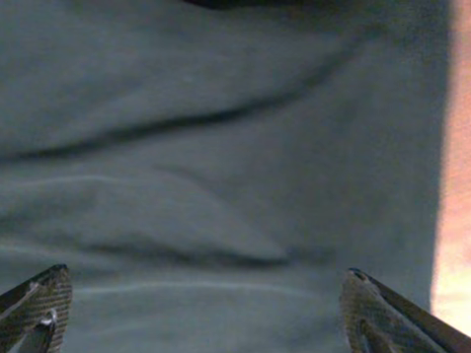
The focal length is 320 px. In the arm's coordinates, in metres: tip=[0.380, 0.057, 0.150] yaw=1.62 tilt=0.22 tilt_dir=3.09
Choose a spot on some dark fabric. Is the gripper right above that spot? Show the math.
Dark fabric: at (180, 146)
Where the gripper would land: (203, 178)
Offset right in the picture ≈ -0.017 m
Offset up in the picture ≈ 0.026 m
Picture right, in the arm's axes = (cos(yaw), sin(yaw)) = (cos(1.62), sin(1.62)) = (-0.049, 0.999)
Picture up, in the arm's axes = (-sin(yaw), cos(yaw)) = (-0.999, -0.049)
Move = offset right × picture right + offset up × picture up = -0.017 × (-0.049, 0.999) + 0.026 × (-0.999, -0.049) = (-0.025, -0.018) m
Target = tip + move = (0.380, 0.057) + (-0.025, -0.018) = (0.355, 0.039) m
Distance to move = √((-0.025)² + (-0.018)²) = 0.031 m
Lined up (within 0.02 m)? 0.031 ≥ 0.02, so no
